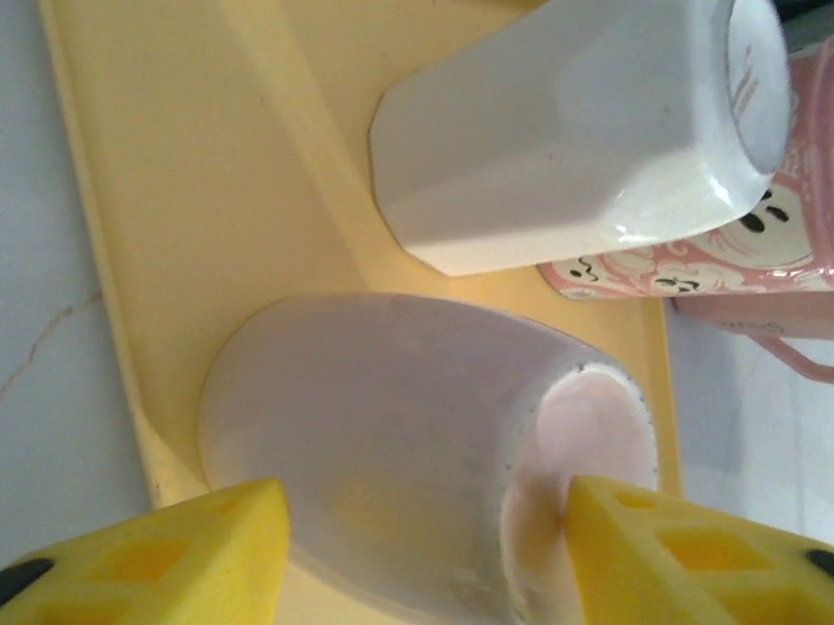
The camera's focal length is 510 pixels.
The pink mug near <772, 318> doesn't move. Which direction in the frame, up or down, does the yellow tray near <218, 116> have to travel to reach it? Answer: down
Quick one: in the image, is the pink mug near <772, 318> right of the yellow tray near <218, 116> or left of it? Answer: right
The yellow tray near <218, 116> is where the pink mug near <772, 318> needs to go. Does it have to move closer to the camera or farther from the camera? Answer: closer
